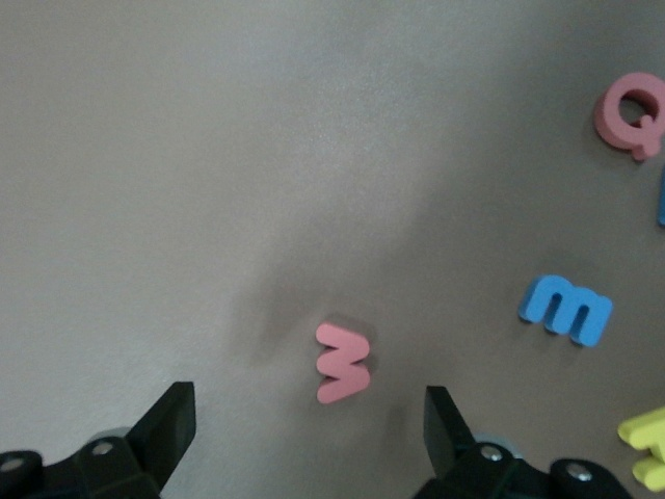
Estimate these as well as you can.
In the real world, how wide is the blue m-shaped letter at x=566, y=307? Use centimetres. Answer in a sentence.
The span of the blue m-shaped letter at x=566, y=307 from edge to edge is 2.3 centimetres.
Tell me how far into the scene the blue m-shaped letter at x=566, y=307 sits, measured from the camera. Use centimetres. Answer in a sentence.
In camera coordinates, the blue m-shaped letter at x=566, y=307 has a depth of 18.3 centimetres.
